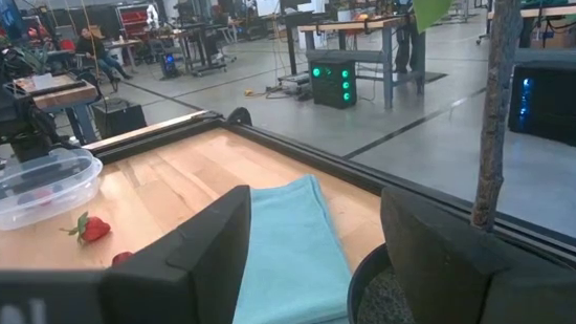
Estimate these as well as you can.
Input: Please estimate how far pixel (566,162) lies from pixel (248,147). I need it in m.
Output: Somewhere around 2.361 meters.
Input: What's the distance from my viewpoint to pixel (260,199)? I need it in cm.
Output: Around 46.2 centimeters.
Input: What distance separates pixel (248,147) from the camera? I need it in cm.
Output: It's 69.4 centimeters away.
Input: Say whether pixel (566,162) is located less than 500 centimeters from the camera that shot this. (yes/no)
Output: Yes.
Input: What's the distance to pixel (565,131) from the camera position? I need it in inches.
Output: 93.7 inches.
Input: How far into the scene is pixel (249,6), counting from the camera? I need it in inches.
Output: Looks like 175.2 inches.
